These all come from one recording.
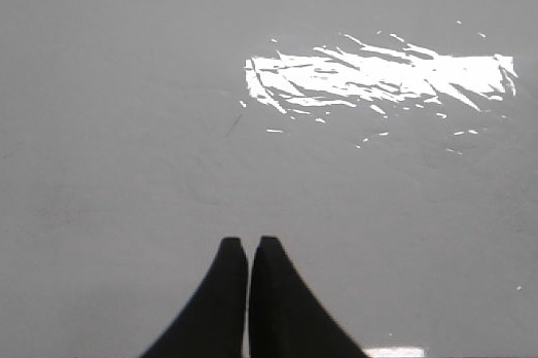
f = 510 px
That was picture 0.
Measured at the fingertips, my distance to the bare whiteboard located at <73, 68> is twenty-one centimetres.
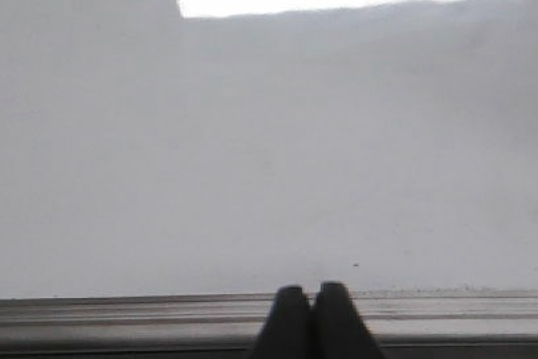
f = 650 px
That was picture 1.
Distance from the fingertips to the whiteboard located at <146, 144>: nineteen centimetres.
